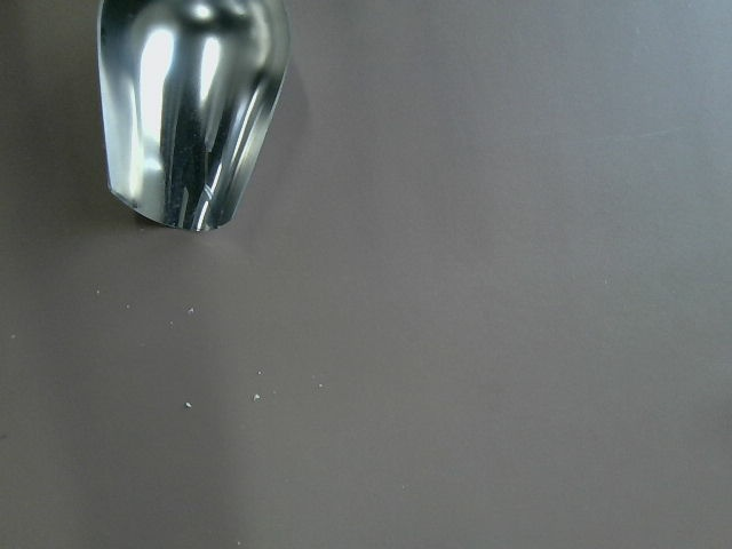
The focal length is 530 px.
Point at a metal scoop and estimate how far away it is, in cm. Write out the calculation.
Position in the image: (191, 69)
Opposite edges: (103, 115), (271, 115)
Apparent size = 271 - 103 = 168 px
True size ≈ 8.6 cm
Depth = focal length * true size / apparent size = 530 * 8.6 / 168 = 27.1 cm
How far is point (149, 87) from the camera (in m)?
0.275
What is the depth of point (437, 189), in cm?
31.5
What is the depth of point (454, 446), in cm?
31.9
